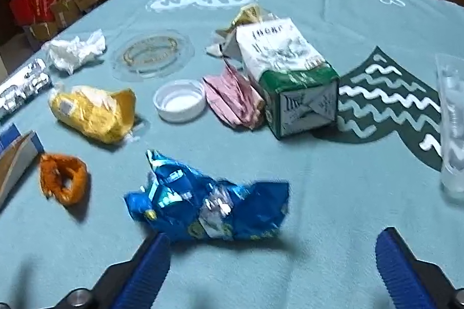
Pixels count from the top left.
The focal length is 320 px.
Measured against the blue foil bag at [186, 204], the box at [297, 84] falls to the right in the image.
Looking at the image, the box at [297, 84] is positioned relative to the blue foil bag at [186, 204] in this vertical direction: up.
